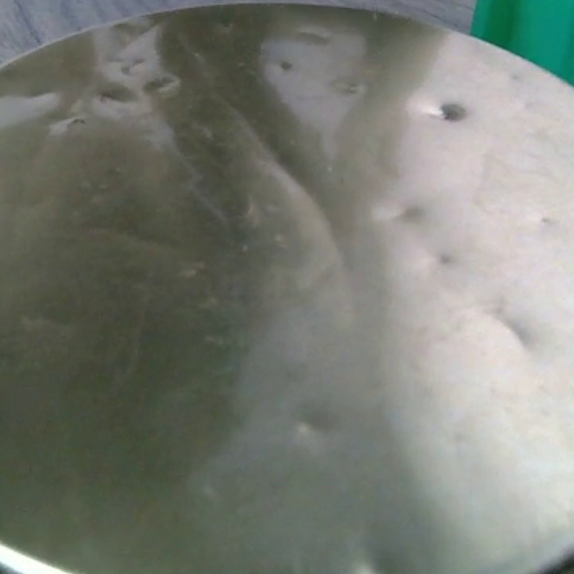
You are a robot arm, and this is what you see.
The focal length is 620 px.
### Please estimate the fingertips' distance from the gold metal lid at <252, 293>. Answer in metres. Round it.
0.05 m from the fingertips.

